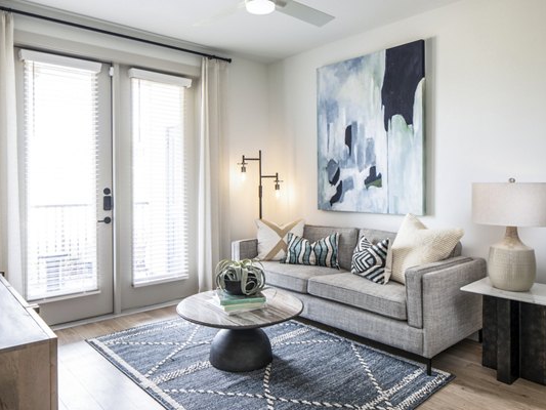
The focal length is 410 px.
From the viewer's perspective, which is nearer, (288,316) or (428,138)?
(288,316)

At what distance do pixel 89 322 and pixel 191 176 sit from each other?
1.68 m

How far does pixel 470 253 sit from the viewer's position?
3223mm

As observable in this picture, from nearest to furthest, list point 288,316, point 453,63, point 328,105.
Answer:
point 288,316
point 453,63
point 328,105

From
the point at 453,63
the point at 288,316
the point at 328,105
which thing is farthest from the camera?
the point at 328,105

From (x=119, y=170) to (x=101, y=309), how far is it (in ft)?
4.23

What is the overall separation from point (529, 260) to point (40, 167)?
12.0 feet

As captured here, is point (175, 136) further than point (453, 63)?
Yes

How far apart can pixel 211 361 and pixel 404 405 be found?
1214 mm

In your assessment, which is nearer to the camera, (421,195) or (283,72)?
(421,195)

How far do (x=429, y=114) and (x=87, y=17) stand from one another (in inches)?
119

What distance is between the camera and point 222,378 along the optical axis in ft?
8.30

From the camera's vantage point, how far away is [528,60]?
2.89m

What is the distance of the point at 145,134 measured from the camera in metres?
4.01

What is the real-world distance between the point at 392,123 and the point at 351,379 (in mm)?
2182

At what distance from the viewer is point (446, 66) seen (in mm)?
3332

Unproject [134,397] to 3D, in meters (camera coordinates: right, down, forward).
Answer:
(-0.79, 1.09, 2.34)

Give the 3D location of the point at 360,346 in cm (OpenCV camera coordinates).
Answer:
(64, 104, 301)

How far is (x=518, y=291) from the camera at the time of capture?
8.36ft

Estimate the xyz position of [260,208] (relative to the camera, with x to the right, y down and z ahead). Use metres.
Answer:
(-0.14, 0.04, 4.65)

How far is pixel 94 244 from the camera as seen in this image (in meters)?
3.72

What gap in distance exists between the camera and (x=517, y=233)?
9.26 feet

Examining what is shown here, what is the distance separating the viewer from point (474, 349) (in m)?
3.04
